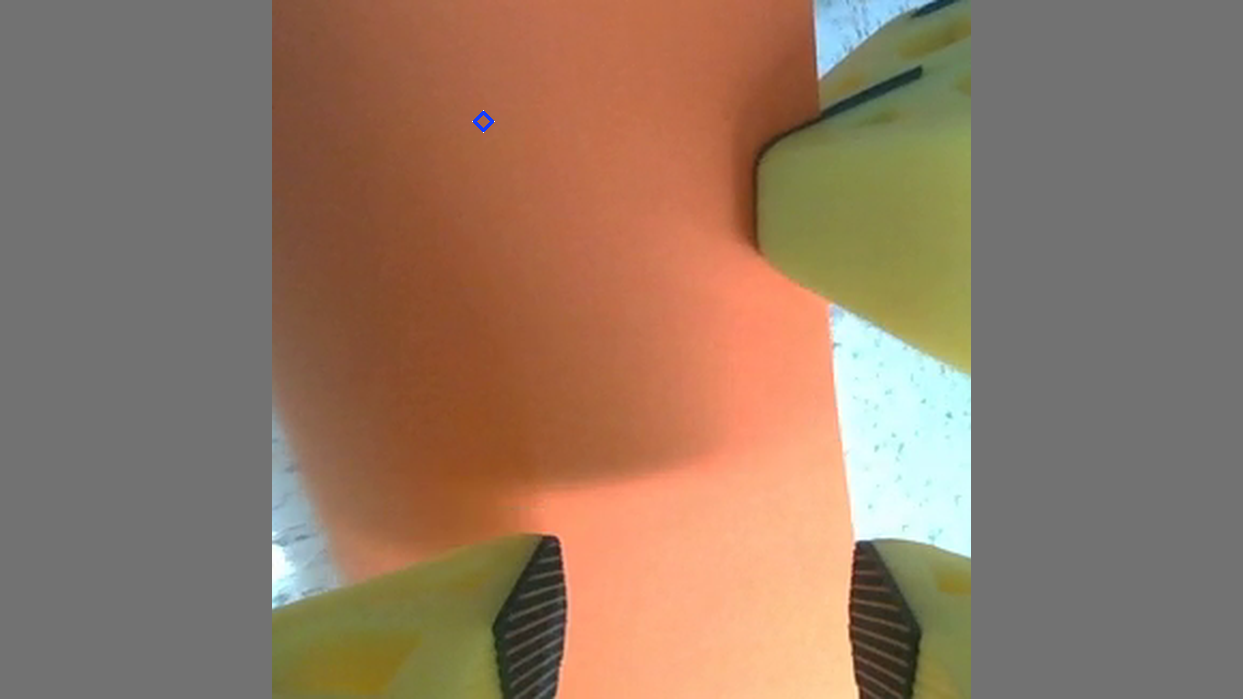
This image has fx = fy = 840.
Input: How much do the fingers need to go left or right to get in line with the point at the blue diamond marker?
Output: That's 1.0 in to the left.
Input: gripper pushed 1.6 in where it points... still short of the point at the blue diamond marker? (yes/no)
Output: No
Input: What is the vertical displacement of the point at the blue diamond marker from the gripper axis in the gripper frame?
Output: Go 1.8 in up.
